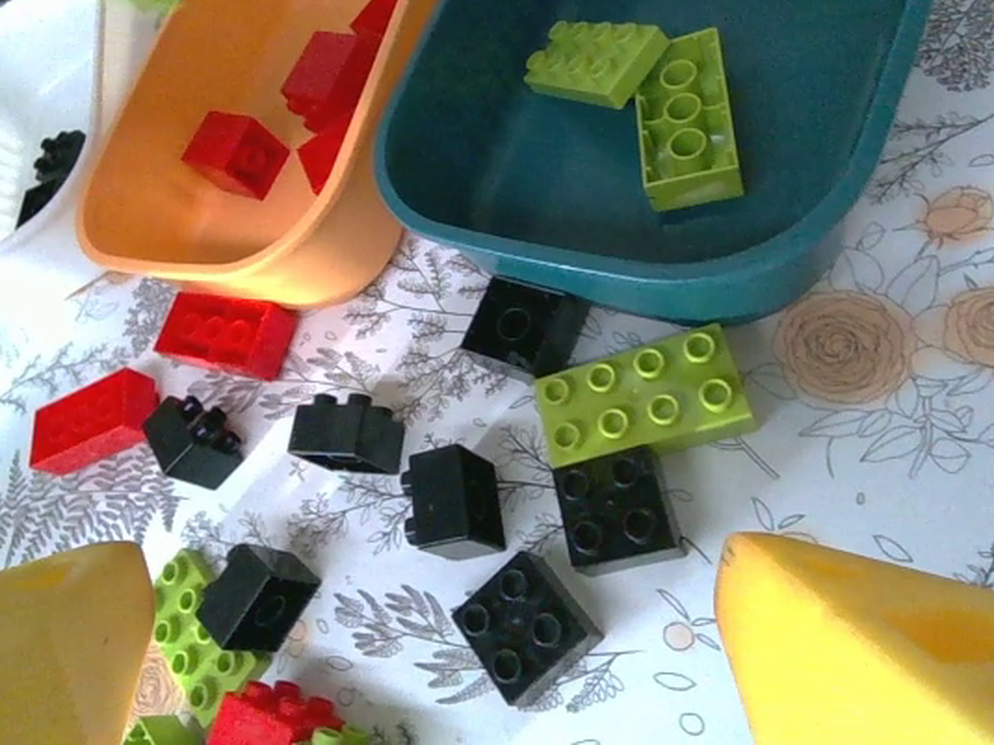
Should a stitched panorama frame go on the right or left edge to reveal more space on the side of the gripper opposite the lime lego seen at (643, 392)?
left
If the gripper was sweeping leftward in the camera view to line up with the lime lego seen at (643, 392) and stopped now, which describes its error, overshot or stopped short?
overshot
